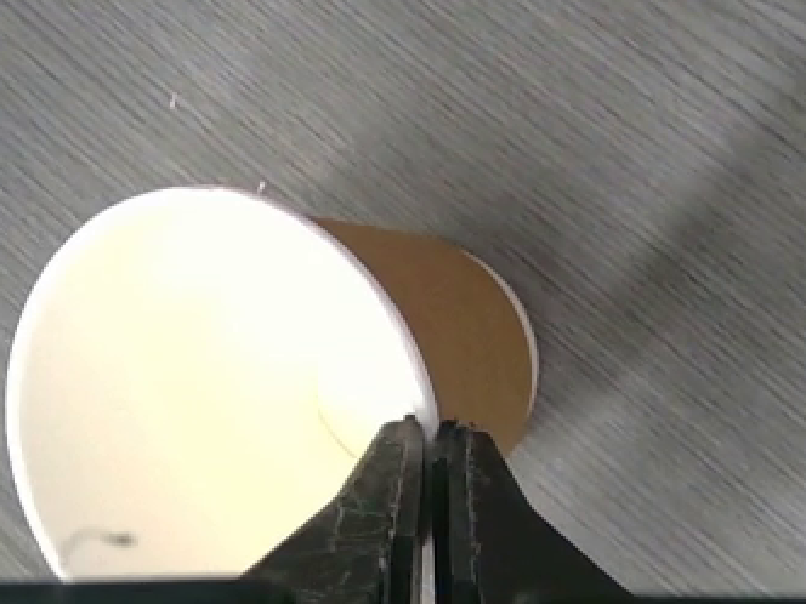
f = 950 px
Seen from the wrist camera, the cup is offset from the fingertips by 4.4 cm to the left.
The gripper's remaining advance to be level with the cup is 3.8 cm.
